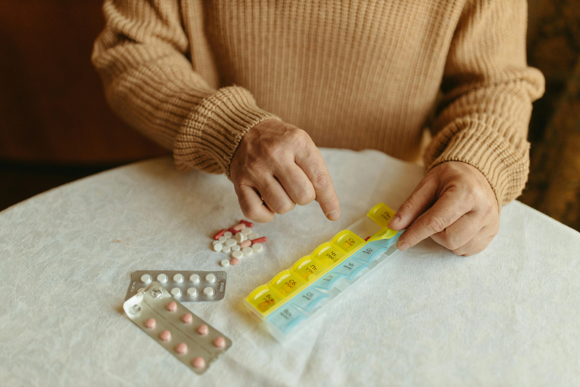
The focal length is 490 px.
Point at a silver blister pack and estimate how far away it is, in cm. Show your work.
Location: (176, 328)
Endpoints: (132, 296), (217, 358)
Apparent span = sqrt((217 - 132)**2 + (358 - 296)**2) = 105 px
Real span ~ 9.5 cm
Depth = focal length * real span / apparent span = 490 * 9.5 / 105 = 44.3 cm
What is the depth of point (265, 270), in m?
0.506
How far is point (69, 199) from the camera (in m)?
0.581
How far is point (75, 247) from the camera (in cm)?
52.0
